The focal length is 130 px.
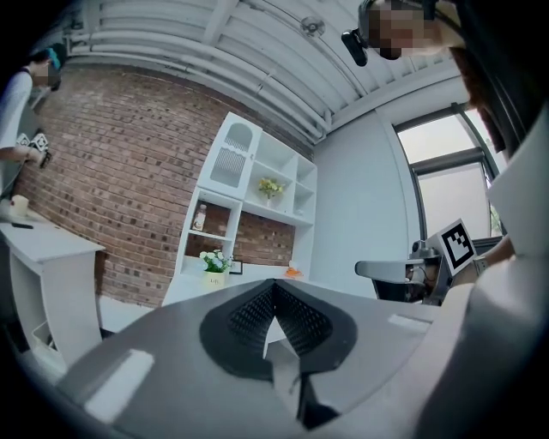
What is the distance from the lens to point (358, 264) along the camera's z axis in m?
0.188

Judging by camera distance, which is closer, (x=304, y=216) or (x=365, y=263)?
(x=365, y=263)

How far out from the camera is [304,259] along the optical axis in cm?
116.5

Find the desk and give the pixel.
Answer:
(70, 245)

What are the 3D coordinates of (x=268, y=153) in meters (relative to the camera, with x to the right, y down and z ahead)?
(-0.064, -0.631, 1.189)

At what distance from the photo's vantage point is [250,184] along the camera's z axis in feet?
3.618

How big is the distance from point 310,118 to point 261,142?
119.0 centimetres

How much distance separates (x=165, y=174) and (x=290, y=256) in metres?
1.413

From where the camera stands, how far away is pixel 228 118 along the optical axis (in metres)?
0.793

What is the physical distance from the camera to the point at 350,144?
143.5 centimetres

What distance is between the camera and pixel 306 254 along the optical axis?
3.799ft

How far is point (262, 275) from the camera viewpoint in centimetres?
101.1

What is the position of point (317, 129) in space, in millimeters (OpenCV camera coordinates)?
(604, -1231, 1567)

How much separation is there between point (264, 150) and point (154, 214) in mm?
1074

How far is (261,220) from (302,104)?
1384mm

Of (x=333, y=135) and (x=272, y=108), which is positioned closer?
(x=272, y=108)

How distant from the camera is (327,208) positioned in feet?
4.999
